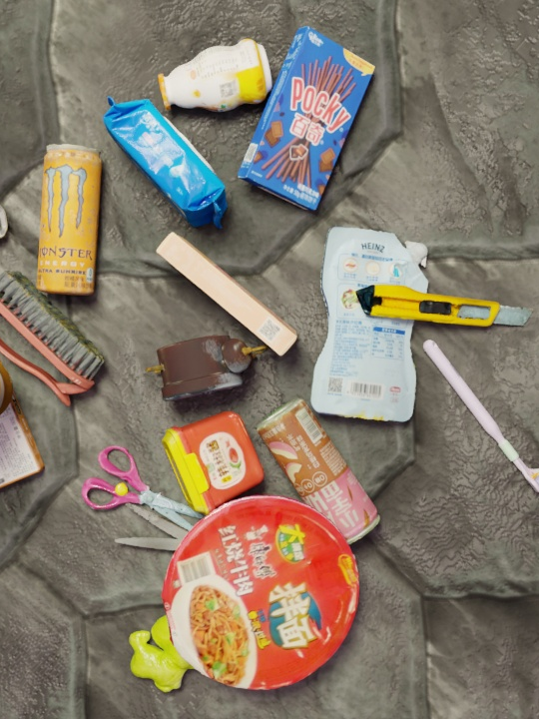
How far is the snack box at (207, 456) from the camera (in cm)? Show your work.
Edges: (172, 427), (207, 513)
True span ≈ 9.4 cm
Span in pixels = √((207 − 172)² + (513 − 427)²) = 93 px
Focal length ≈ 920 px
Distance from the camera = focal length × true span / span in pixels = 920 × 9.4 / 93 = 93.0 cm
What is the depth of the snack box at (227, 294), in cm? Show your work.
Edges: (163, 239), (291, 347)
True span ≈ 16.6 cm
Span in pixels = √((291 − 163)² + (347 − 239)²) = 167 px
Distance from the camera = focal length × true span / span in pixels = 920 × 16.6 / 167 = 91.4 cm
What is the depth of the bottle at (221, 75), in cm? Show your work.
Edges: (161, 93), (269, 66)
True span ≈ 11.1 cm
Span in pixels = √((269 − 161)² + (93 − 66)²) = 111 px
Distance from the camera = focal length × true span / span in pixels = 920 × 11.1 / 111 = 92.0 cm
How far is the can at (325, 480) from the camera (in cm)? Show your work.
Edges: (278, 409), (362, 538)
True span ≈ 15.5 cm
Span in pixels = √((362 − 278)² + (538 − 409)²) = 154 px
Distance from the camera = focal length × true span / span in pixels = 920 × 15.5 / 154 = 92.6 cm
